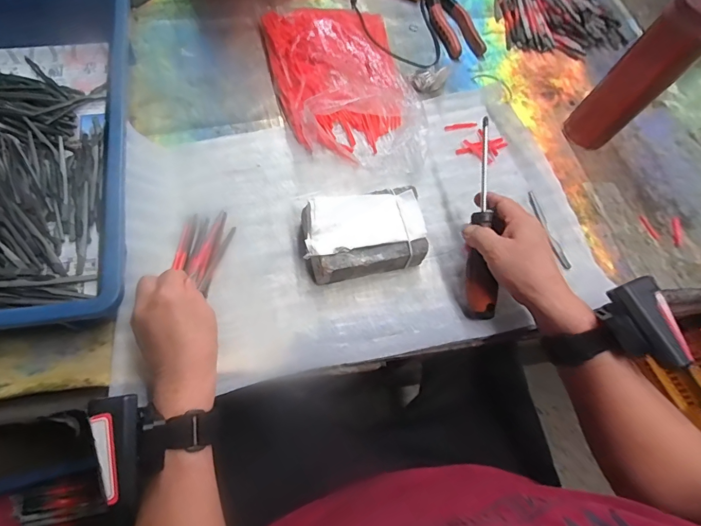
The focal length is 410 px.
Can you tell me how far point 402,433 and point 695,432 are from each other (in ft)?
0.77

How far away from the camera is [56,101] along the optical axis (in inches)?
17.96

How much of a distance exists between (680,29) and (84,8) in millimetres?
674

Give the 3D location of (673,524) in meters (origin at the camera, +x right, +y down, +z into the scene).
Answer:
(0.169, 0.138, 0.244)

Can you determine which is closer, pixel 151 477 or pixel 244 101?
pixel 151 477

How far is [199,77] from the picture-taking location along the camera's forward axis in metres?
0.53

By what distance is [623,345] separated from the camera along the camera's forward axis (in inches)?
13.94

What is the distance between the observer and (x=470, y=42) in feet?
2.10

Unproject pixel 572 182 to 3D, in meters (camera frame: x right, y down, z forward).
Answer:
(0.274, -0.102, 0.555)

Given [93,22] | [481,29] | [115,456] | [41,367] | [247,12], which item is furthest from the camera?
[481,29]

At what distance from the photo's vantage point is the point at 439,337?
1.395ft

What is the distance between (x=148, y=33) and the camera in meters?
0.54

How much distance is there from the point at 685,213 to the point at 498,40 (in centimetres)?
35.0

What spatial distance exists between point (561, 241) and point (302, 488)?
398mm

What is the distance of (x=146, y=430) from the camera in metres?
0.27

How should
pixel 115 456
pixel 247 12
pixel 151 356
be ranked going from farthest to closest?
pixel 247 12
pixel 151 356
pixel 115 456

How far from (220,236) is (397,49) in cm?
41.1

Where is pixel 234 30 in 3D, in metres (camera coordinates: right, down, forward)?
(-0.173, -0.342, 0.581)

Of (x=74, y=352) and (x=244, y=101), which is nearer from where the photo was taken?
(x=74, y=352)

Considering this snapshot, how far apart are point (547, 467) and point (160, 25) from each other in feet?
2.44

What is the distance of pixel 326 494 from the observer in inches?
16.33

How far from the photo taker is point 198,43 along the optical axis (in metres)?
0.55

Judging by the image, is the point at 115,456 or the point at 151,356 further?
the point at 151,356
